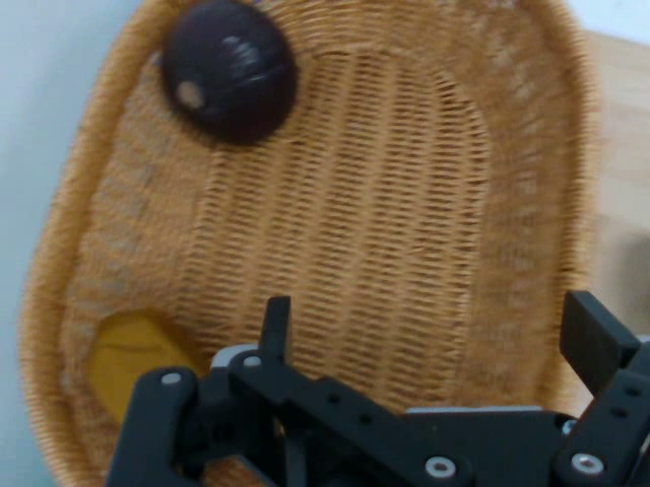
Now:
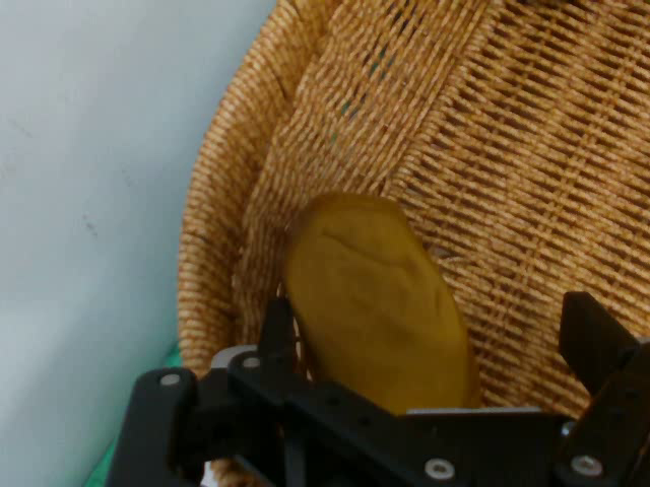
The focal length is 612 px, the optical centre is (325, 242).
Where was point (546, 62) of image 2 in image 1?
[252, 187]
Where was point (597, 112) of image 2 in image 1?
[287, 212]
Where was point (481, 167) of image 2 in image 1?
[227, 263]
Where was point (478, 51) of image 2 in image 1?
[210, 189]
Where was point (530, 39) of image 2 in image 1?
[240, 174]
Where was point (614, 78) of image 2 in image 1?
[293, 189]
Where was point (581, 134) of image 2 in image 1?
[280, 229]
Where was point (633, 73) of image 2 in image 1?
[302, 183]
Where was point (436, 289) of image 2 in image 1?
[178, 353]
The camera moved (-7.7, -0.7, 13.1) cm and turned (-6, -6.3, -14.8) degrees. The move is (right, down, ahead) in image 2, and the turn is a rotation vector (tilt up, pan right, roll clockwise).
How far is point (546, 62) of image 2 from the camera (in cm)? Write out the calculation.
Match in image 1: (252, 187)
Lens distortion: small
Corrected for the turn = (252, 187) rotated by (6, 6.3, 14.8) degrees = (343, 114)
Shift in x = 343 − 546 = -203 px
Pixels from centre = 343 − 325 = 18 px
Depth = (focal length × move right − pixels from centre × move ahead) ÷ shift = (612 × (-7.7) − 18 × 13.1) ÷ (-203) = (-4712.4 − 235.8) ÷ (-203) = -4948.2 ÷ (-203) = 24.4 cm
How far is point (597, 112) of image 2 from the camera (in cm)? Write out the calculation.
Match in image 1: (287, 212)
Lens distortion: small
Corrected for the turn = (287, 212) rotated by (6, 6.3, 14.8) degrees = (371, 148)
Shift in x = 371 − 597 = -226 px
Pixels from centre = 371 − 325 = 46 px
Depth = (focal length × move right − pixels from centre × move ahead) ÷ shift = (612 × (-7.7) − 46 × 13.1) ÷ (-226) = (-4712.4 − 602.6) ÷ (-226) = -5315 ÷ (-226) = 23.5 cm
